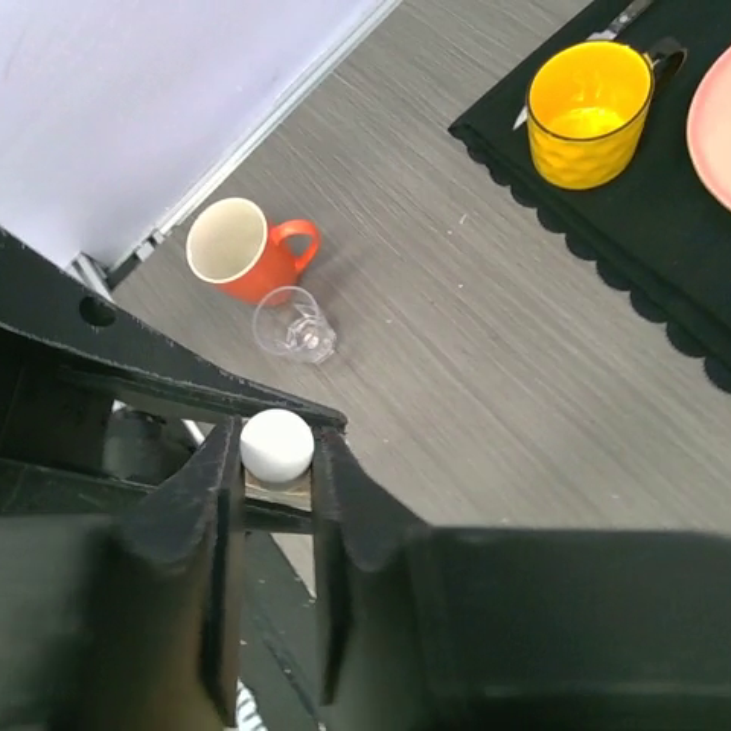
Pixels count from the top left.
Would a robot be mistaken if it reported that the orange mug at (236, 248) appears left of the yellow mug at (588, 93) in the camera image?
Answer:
no
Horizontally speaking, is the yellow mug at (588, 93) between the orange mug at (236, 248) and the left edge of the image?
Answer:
no
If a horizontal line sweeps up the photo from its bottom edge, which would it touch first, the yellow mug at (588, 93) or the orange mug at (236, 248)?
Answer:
the orange mug
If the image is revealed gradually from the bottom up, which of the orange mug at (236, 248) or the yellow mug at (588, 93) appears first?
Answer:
the orange mug
